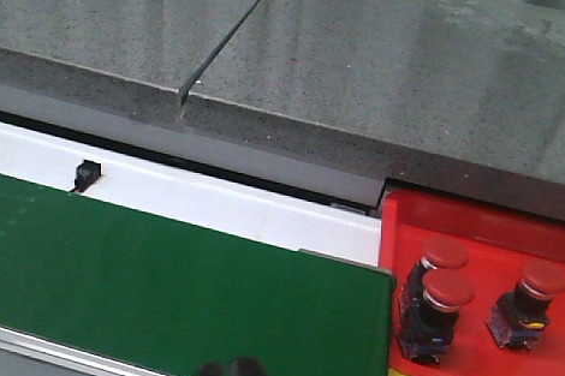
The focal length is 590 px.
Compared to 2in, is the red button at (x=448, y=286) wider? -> No.
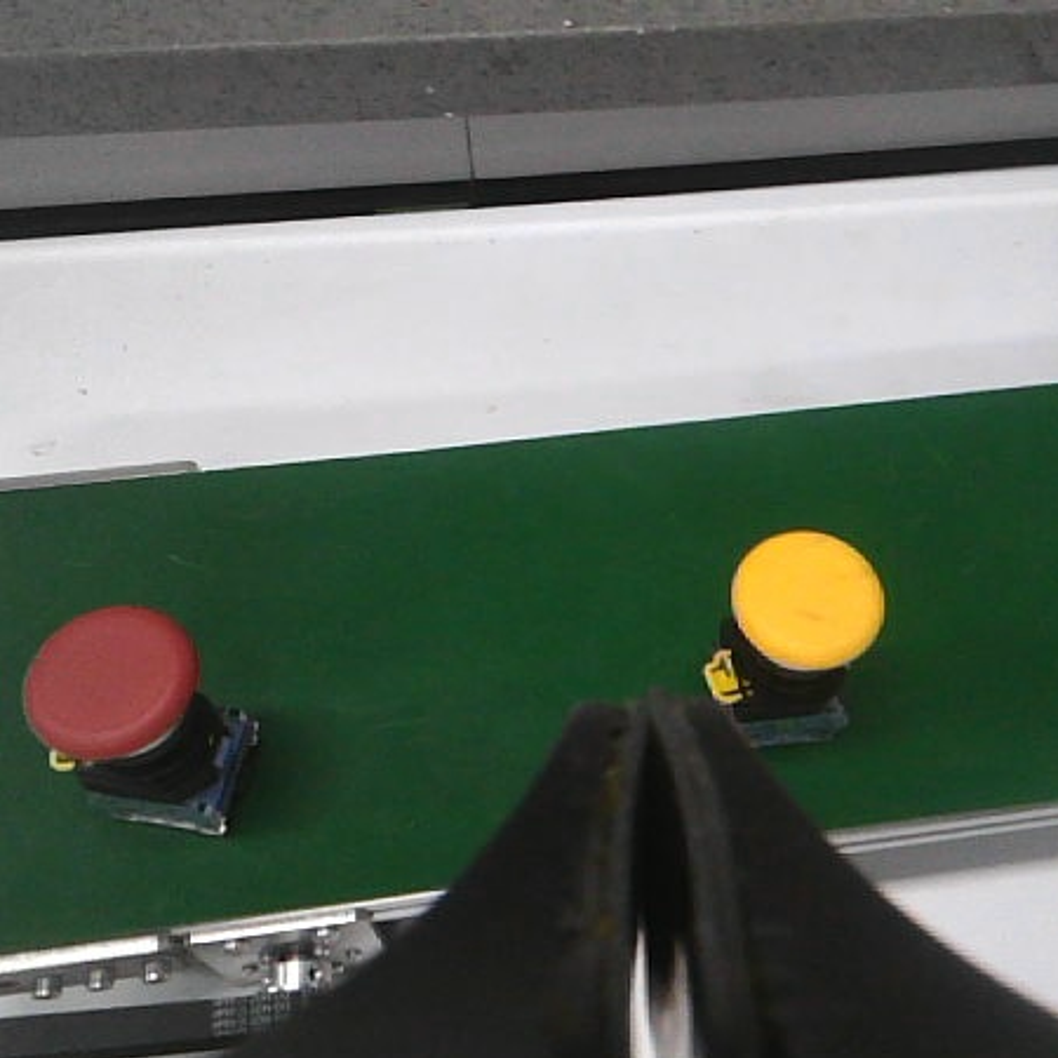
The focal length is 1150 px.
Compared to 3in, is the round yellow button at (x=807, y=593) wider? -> No.
